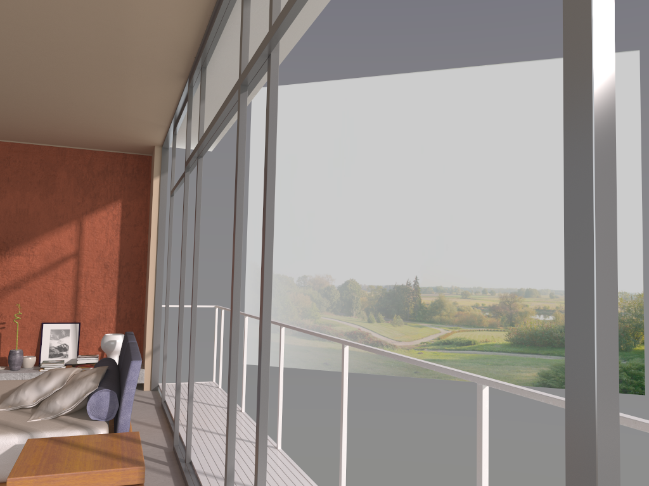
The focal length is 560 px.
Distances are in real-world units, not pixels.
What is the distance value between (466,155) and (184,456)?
799 inches

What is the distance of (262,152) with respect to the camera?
25.7m

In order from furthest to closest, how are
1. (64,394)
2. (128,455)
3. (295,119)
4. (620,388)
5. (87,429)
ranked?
1. (295,119)
2. (620,388)
3. (64,394)
4. (87,429)
5. (128,455)

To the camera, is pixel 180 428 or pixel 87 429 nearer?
pixel 87 429

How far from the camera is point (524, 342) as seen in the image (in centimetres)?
2151

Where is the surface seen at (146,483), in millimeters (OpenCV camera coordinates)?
(-1235, 1676, 3906)

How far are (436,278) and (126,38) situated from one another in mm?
19843

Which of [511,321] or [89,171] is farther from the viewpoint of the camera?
[511,321]

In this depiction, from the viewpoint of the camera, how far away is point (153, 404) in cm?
636

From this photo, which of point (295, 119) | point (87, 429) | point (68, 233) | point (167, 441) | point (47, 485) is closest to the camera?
point (47, 485)

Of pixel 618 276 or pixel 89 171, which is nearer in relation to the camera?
pixel 89 171

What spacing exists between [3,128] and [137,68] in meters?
3.01

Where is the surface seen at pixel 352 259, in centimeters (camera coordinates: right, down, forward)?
(120, 72, 2398)

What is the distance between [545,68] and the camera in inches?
867

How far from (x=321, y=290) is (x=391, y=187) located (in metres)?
5.33

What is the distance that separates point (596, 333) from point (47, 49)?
183 inches

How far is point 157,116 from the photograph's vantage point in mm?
6025

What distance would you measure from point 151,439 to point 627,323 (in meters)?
19.9

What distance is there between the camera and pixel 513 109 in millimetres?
22294

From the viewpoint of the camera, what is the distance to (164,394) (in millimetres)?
6255

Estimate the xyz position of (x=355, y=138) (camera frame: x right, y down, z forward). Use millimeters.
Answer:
(1331, -4543, 24341)

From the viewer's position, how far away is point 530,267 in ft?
71.0

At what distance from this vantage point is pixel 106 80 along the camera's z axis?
16.2 ft
